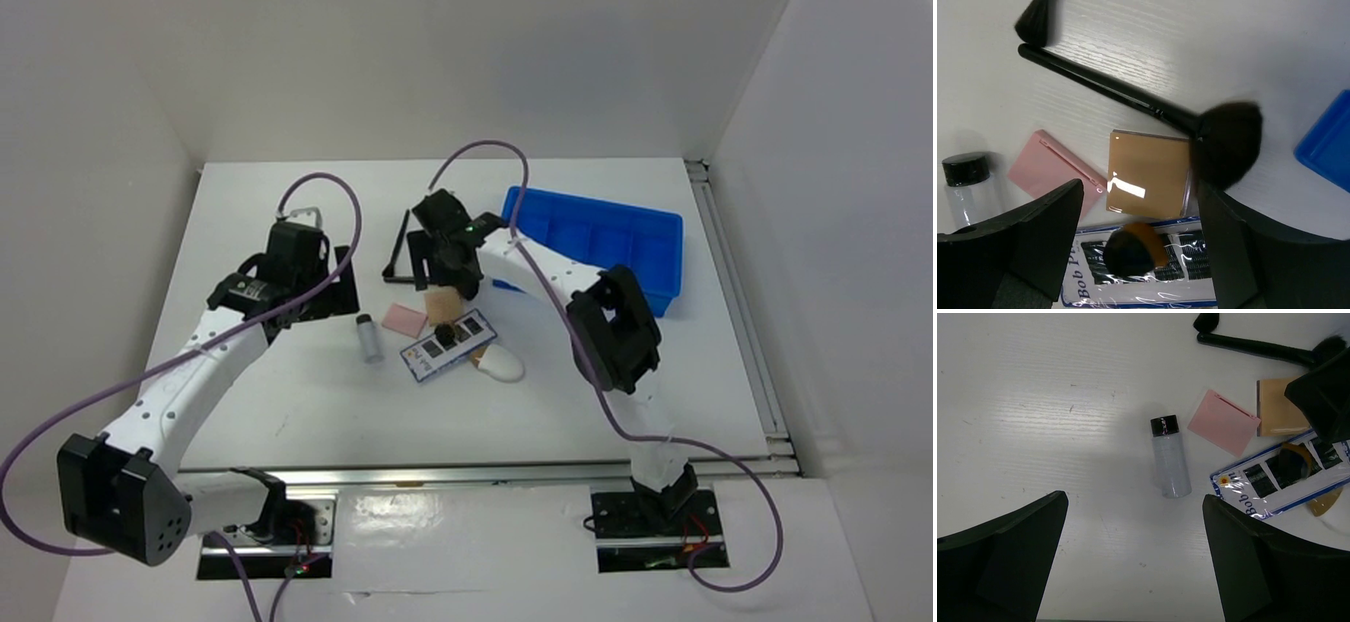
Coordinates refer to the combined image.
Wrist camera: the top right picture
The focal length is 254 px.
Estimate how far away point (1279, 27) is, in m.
0.16
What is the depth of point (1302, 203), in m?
0.20
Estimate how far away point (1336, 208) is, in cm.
19.4
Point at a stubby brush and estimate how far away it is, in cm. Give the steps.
Location: (1131, 251)
Edge pixels: (1105, 263), (1160, 238)
Size in pixels = √((1160 - 1105)² + (263 - 238)²) = 60 px
True size ≈ 4.8 cm
Depth = focal length × true size / size in pixels = 254 × 4.8 / 60 = 20.3 cm
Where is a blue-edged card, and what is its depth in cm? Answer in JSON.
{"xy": [1137, 283], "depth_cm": 22.2}
